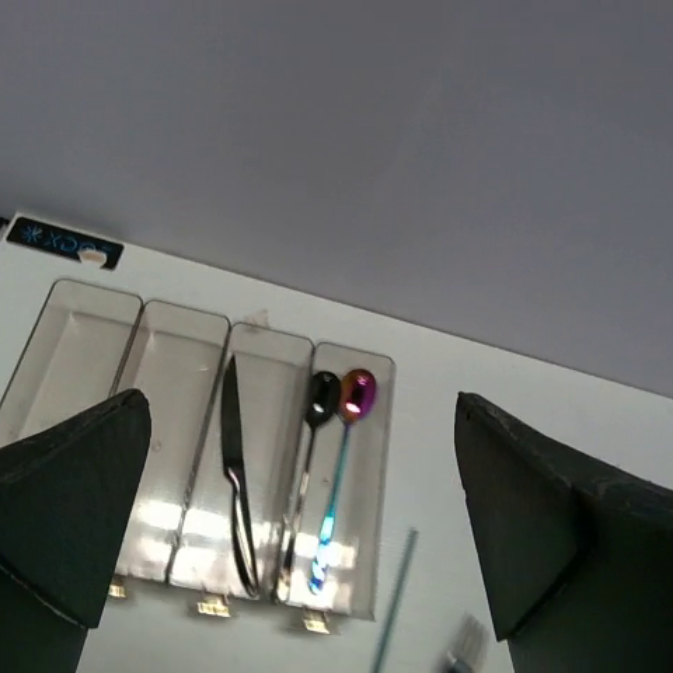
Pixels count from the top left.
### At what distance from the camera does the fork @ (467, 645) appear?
479 mm.

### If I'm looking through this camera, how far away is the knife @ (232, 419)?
Its depth is about 519 mm.

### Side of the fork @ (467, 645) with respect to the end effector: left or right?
Should be right.

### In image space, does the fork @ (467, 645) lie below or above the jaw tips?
In the picture, the fork @ (467, 645) is below the jaw tips.

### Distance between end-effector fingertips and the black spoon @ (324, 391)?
Looks like 383 mm.

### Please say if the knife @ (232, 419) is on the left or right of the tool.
I'd say left.

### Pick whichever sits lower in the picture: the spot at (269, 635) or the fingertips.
In the picture, the spot at (269, 635) appears lower than the fingertips.

